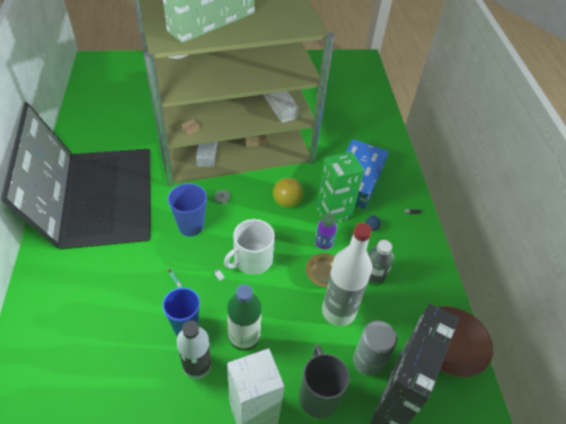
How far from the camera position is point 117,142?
4.723 ft

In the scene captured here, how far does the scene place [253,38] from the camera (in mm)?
1099

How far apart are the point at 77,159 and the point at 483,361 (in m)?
1.121

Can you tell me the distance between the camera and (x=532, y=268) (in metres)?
1.265

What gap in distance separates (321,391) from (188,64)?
817mm

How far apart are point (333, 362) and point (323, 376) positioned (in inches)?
3.09

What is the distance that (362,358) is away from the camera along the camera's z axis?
1.011 metres

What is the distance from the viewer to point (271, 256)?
117.9 cm

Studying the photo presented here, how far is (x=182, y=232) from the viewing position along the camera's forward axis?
1243 mm

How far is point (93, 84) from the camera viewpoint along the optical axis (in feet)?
5.249

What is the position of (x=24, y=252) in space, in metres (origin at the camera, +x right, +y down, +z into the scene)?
(-0.613, 0.095, 1.190)

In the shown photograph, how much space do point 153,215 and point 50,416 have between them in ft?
1.673

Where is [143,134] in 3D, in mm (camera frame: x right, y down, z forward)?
(-406, -225, 1466)

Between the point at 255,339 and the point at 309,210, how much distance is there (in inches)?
15.86

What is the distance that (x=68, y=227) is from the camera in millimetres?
1227

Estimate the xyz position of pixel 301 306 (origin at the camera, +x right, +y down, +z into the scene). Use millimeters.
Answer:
(42, 212, 1145)

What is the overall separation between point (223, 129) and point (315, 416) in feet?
2.343

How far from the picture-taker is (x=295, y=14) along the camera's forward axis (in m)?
1.173
